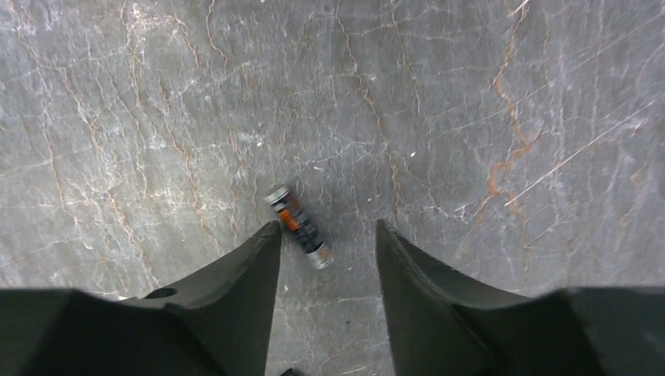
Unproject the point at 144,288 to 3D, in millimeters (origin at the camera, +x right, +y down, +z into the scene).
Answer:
(-85, 46, 154)

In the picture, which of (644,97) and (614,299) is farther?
(644,97)

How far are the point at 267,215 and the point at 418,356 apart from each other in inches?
3.76

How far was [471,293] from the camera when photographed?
71 millimetres

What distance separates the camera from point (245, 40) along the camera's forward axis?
139mm

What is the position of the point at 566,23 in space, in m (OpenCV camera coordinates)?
(0.110, -0.077, 0.157)

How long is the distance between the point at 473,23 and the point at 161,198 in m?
0.158

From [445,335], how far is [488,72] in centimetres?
13.6

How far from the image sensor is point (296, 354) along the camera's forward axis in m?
0.172

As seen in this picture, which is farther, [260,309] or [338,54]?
[338,54]

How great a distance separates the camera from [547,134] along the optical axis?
16.7 cm

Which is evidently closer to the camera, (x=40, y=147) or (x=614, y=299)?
(x=614, y=299)

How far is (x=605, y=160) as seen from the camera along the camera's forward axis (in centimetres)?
17.4

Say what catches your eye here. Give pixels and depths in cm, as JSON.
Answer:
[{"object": "table", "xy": [470, 117], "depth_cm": 15.9}, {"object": "battery", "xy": [298, 225], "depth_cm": 15.6}]

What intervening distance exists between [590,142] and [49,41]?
24.6 centimetres

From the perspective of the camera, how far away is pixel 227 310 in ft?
0.238

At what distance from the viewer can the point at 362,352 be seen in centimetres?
17.7

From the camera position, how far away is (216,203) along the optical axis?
5.93 inches
